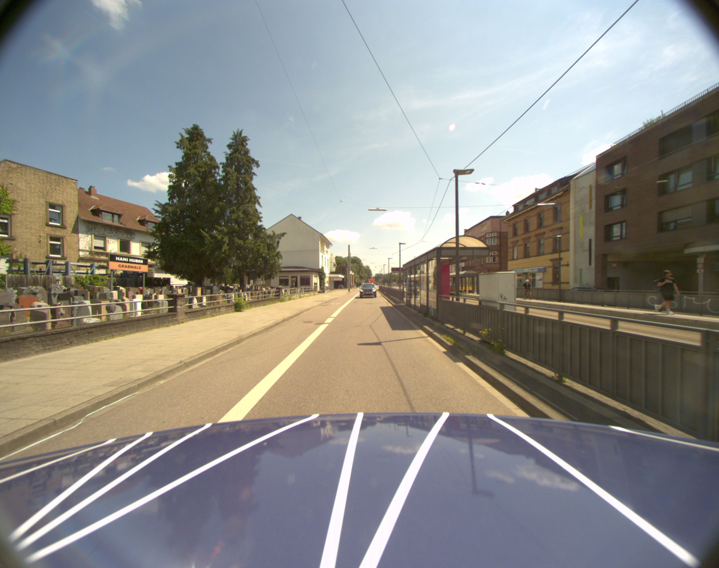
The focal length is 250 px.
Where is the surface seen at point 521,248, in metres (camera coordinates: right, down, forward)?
(24.73, -5.84, 38.87)

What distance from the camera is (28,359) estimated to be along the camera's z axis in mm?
4863

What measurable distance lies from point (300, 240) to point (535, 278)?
126ft

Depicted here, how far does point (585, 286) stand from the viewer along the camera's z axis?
26404mm

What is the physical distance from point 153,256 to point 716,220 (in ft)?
138

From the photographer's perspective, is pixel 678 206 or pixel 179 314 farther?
pixel 678 206

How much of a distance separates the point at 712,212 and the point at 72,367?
3272 cm

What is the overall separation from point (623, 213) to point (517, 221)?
17.7 meters

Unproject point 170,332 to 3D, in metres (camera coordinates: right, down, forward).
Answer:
(-6.05, 1.46, 8.02)

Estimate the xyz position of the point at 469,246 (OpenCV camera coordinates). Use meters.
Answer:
(4.18, -1.54, 9.75)

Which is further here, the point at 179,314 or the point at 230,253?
the point at 230,253

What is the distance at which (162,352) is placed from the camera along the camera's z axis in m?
5.89

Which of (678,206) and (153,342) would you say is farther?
(678,206)

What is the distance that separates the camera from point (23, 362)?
15.7 feet

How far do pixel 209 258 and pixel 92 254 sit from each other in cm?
1771

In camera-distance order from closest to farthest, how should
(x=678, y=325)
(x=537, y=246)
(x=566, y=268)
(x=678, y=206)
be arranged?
(x=678, y=325), (x=678, y=206), (x=566, y=268), (x=537, y=246)

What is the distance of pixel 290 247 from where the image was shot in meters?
45.4

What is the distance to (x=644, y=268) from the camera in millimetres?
25190

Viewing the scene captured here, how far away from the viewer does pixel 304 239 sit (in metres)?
44.6

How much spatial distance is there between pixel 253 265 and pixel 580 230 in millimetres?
34904

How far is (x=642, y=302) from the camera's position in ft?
40.8

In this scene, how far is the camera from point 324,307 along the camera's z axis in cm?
1756

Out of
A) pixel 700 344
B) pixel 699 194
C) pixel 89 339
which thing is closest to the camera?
pixel 89 339
